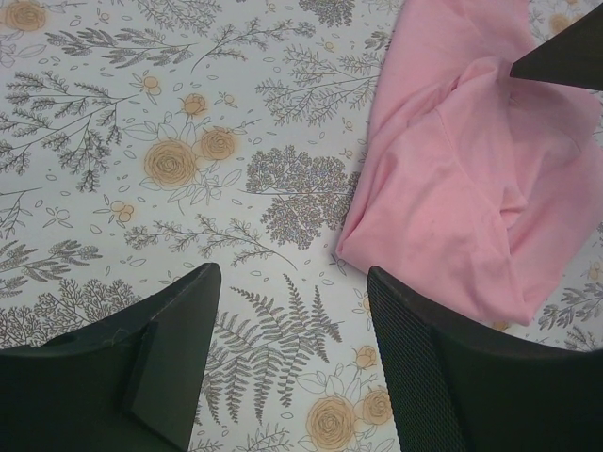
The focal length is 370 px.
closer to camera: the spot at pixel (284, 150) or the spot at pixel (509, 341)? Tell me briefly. The spot at pixel (509, 341), by the look of it.
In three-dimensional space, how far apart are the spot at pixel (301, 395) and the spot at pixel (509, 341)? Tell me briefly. About 23.3 cm.
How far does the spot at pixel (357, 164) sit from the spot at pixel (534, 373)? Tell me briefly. ~30.0 cm
